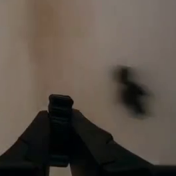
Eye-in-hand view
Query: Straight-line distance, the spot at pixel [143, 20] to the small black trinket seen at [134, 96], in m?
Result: 0.051 m.
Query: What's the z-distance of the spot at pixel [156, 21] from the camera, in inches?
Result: 6.0 in.
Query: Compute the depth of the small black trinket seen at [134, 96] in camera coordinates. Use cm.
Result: 15.4 cm.
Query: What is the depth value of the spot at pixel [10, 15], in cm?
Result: 16.2 cm.
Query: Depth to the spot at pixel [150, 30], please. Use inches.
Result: 6.0 in.
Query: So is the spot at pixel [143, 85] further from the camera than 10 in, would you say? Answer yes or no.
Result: No.
